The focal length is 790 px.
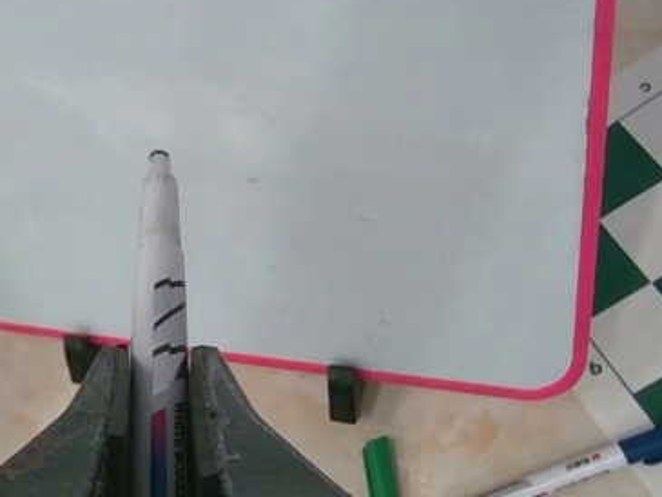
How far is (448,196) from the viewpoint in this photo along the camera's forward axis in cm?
32.9

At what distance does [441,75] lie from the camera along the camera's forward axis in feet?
0.999

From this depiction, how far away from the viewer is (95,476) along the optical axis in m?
0.079

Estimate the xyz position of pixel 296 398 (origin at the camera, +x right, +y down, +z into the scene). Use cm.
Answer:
(-1.9, 7.8, 41.4)

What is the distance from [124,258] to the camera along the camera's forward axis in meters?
0.393

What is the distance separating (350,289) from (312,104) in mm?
88

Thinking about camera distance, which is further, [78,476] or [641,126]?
[641,126]

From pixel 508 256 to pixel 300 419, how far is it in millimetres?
144

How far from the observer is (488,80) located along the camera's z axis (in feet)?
0.985

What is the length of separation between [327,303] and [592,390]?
0.126 m

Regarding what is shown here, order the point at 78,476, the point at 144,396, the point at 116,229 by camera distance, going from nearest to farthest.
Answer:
the point at 78,476 → the point at 144,396 → the point at 116,229

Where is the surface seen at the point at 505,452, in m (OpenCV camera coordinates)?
(0.079, 0.095, 0.383)

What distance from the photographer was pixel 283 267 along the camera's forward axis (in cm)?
37.1

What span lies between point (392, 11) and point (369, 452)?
0.207 m

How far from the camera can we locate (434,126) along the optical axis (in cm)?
31.6

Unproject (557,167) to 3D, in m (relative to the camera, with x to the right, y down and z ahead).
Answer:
(0.082, -0.030, 0.310)

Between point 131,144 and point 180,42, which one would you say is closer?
point 180,42

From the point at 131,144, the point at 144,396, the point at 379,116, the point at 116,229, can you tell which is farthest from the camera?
the point at 116,229

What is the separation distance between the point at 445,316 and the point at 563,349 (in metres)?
0.049

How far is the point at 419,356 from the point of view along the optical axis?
0.371 meters

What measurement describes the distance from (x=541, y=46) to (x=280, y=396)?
0.219 meters

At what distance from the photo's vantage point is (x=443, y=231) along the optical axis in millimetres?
338

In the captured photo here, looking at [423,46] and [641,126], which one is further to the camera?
[641,126]
